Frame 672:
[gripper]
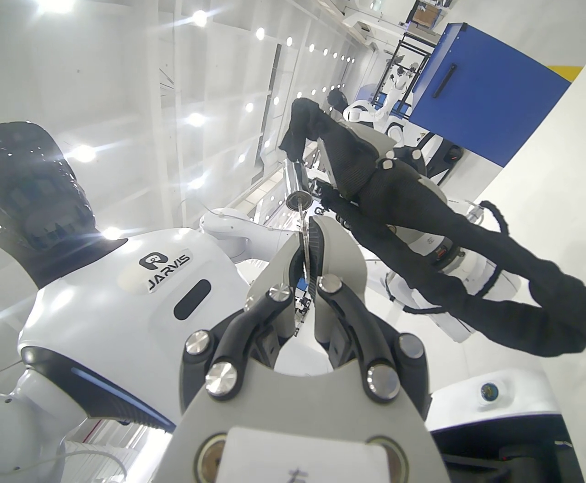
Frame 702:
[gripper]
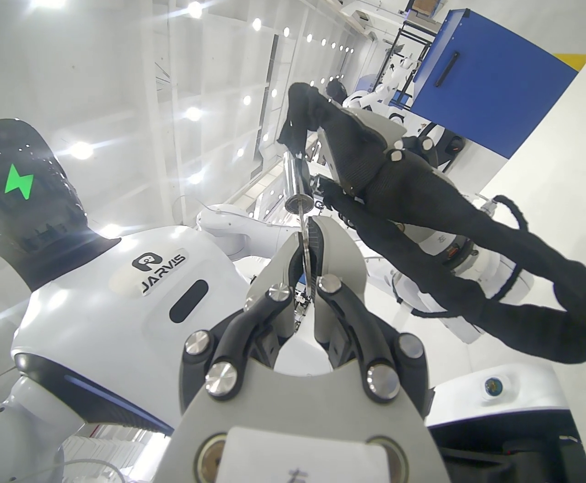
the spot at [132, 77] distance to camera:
260.7 cm
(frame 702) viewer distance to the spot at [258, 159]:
571.7 cm
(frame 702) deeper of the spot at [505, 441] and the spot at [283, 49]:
the spot at [283, 49]
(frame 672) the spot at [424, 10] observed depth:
438.7 cm
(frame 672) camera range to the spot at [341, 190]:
17.7 cm
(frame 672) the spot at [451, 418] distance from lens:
61.9 cm
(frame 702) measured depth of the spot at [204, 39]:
315.2 cm
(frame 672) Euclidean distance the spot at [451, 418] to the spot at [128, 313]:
88.1 cm
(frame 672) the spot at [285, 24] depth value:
427.2 cm
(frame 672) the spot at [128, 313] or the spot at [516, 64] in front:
the spot at [128, 313]
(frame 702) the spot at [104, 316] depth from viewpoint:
24.3 cm
